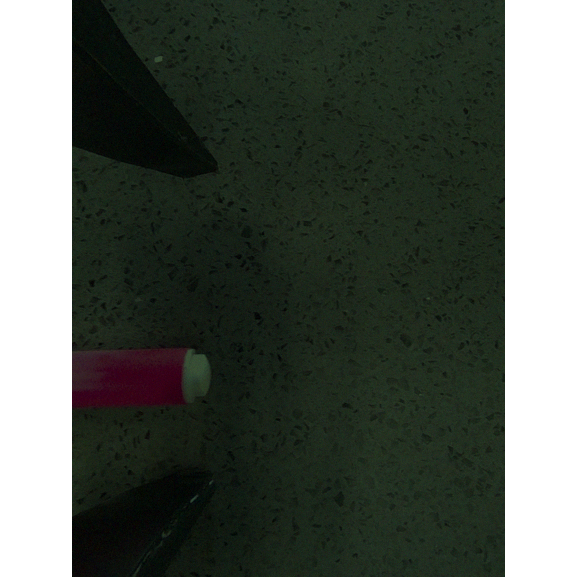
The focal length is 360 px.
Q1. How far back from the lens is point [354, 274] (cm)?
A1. approx. 10.9 cm

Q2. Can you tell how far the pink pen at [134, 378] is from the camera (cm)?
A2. approx. 8.8 cm

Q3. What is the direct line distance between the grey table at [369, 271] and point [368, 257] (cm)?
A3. approx. 0.4 cm

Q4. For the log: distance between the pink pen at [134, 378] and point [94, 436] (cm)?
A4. approx. 2.2 cm

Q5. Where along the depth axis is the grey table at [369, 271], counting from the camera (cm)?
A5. approx. 10.9 cm

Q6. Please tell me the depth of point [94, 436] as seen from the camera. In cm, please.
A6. approx. 9.4 cm

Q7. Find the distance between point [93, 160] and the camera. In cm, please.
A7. approx. 10.5 cm

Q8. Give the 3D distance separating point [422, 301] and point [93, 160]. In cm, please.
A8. approx. 10.7 cm

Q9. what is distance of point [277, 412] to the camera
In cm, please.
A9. approx. 10.2 cm

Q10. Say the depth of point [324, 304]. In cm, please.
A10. approx. 10.7 cm

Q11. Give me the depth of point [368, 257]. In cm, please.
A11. approx. 11.0 cm

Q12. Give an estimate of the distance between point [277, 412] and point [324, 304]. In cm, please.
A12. approx. 3.4 cm

